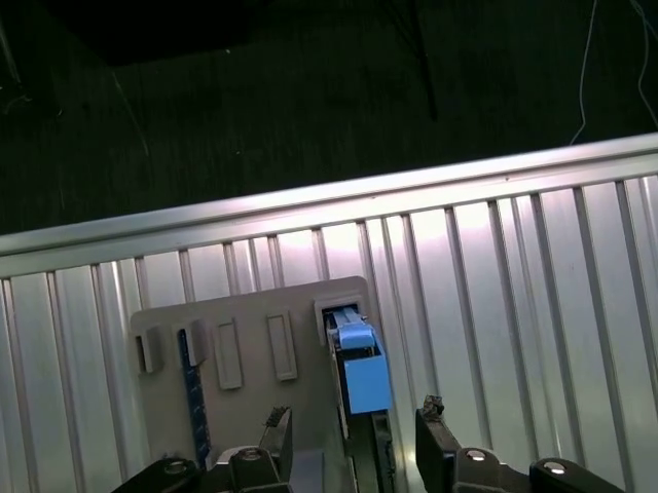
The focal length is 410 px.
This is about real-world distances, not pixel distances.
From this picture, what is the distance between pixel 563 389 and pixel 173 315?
34.8 centimetres

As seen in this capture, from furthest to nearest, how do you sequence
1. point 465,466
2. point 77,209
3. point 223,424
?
point 77,209 → point 223,424 → point 465,466

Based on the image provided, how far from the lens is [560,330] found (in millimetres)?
358

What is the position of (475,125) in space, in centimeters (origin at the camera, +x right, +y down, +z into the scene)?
(42.7, -36.6, 118.1)

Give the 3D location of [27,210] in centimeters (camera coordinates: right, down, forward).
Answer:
(-86.9, -11.8, 115.7)

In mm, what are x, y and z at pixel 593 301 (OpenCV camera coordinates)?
(236, 45, 360)

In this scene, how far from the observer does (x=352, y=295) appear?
1.131ft

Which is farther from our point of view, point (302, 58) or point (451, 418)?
point (302, 58)

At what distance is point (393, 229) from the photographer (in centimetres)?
36.0

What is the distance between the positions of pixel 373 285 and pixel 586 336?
0.642 ft

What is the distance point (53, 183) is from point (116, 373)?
3.458ft

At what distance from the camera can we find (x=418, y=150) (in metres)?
1.172

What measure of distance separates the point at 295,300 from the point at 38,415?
9.65 inches

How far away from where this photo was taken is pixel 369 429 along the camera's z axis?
20.3 cm

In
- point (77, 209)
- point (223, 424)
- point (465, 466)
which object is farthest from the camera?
point (77, 209)

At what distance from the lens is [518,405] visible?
356 millimetres

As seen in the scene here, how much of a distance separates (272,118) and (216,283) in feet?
2.980

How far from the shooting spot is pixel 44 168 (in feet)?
3.805

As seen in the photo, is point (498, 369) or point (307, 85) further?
point (307, 85)

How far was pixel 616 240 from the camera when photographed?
0.362 meters

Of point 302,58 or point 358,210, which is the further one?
point 302,58

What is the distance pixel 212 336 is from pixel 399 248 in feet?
0.581

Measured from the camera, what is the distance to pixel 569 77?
47.12 inches
